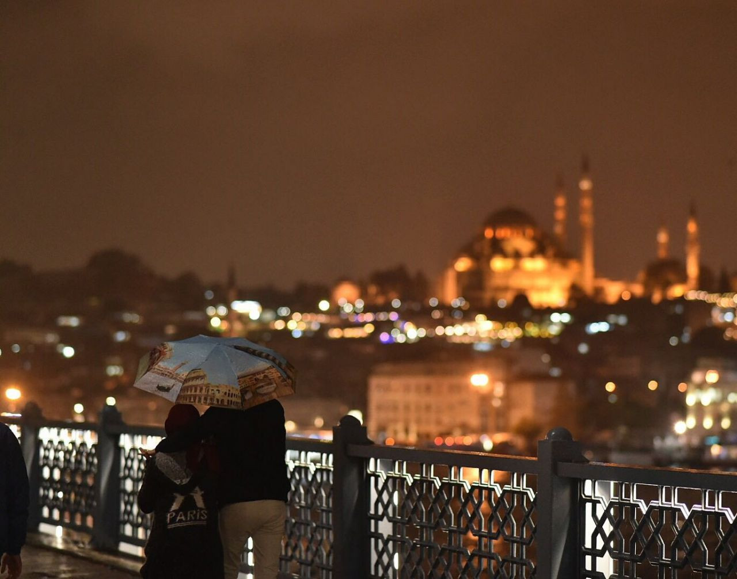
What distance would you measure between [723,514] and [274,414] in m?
2.11

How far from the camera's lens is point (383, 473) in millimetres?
7555

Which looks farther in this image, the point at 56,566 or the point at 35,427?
the point at 35,427

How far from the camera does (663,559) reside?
5.91m

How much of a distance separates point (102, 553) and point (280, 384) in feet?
13.6

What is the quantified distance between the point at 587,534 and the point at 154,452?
2091mm

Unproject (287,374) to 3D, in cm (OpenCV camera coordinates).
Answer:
(-39, 42, 657)

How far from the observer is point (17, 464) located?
5375 mm

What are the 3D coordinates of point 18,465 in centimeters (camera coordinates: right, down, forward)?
(-140, 70, 538)

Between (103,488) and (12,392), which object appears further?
(12,392)

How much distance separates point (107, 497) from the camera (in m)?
10.2

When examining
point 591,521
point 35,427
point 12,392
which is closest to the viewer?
point 591,521

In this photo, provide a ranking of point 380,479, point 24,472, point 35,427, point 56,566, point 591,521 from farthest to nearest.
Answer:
point 35,427
point 56,566
point 380,479
point 591,521
point 24,472

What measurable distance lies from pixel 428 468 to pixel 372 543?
76 cm

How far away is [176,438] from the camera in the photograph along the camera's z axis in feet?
19.1

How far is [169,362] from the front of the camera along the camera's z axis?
6504mm

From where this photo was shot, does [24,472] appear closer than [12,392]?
Yes

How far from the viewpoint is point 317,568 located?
7.98m

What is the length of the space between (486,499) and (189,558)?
6.21 feet

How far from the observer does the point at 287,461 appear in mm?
8406

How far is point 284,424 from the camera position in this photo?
6.42 meters

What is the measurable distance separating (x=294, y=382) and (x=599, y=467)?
1548mm

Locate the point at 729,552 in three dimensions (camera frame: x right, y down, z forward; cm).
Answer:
(151, 110, 562)
